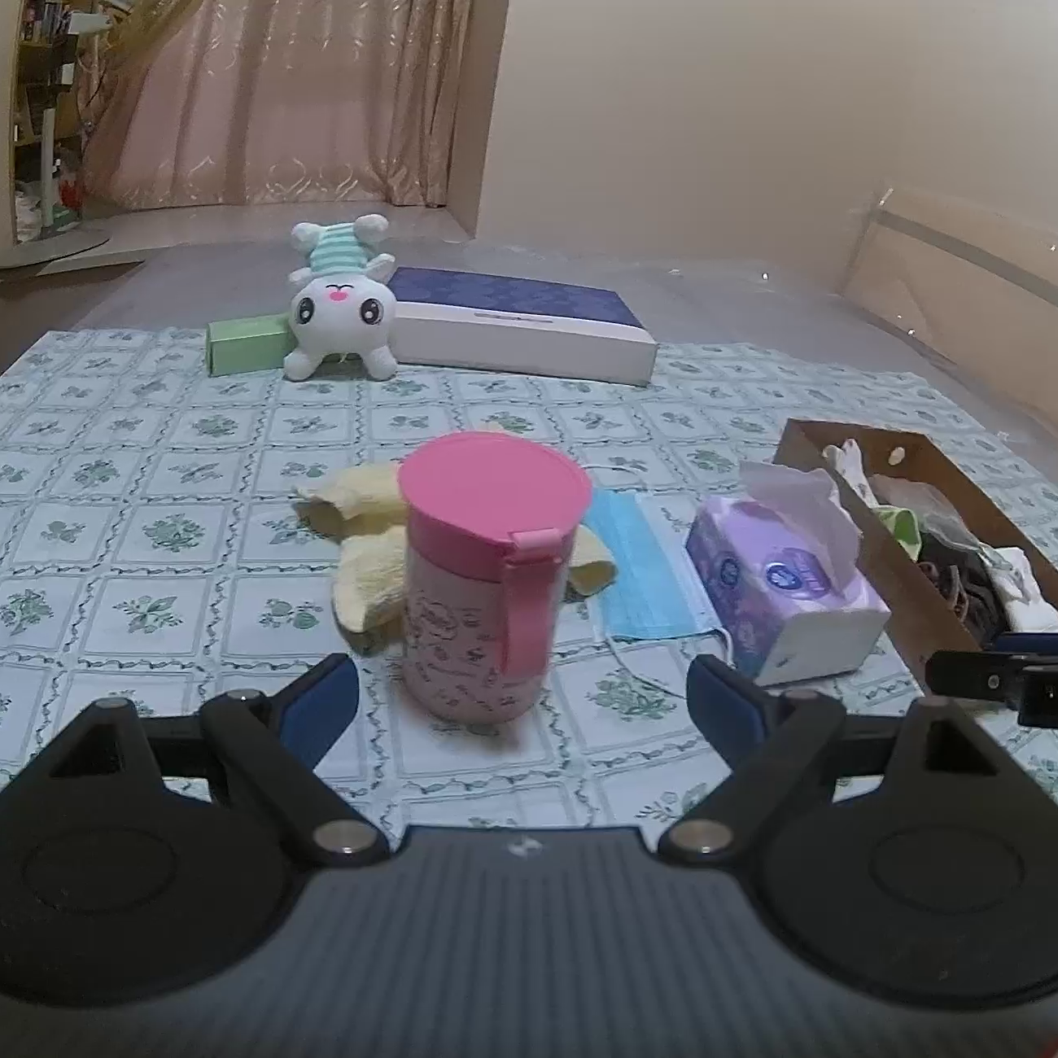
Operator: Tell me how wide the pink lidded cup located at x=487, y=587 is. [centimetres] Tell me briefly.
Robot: About 7.7 centimeters.
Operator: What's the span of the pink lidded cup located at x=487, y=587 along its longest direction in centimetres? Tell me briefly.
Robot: Probably 16.4 centimeters.
